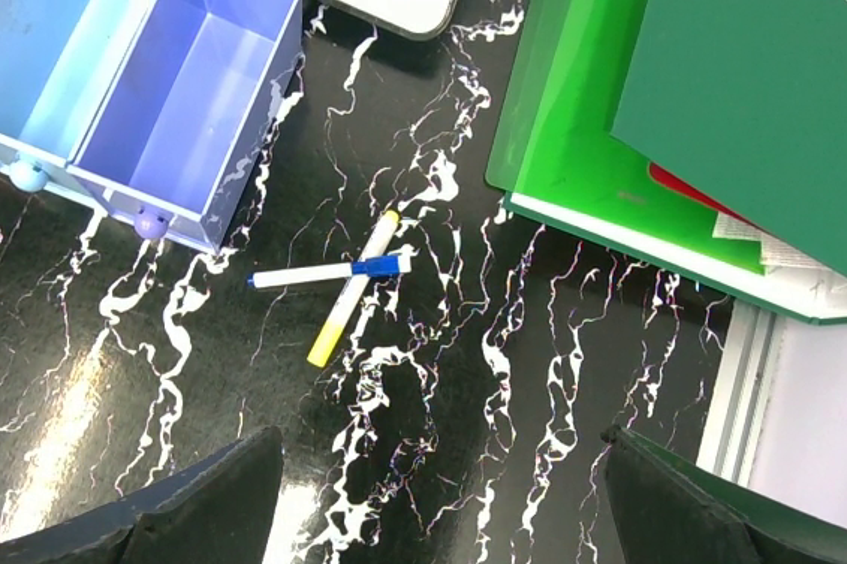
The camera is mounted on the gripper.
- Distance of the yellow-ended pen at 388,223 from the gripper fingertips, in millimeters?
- about 304 millimeters
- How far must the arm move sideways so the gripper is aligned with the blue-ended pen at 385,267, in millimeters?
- 39 millimeters left
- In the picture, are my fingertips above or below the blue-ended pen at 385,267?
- below
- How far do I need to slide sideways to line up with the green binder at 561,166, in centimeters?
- 9.3 centimeters right
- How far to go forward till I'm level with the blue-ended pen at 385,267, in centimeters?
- about 22.8 centimeters
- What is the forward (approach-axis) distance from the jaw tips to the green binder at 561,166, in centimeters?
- about 32.9 centimeters
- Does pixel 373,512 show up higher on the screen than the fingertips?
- no
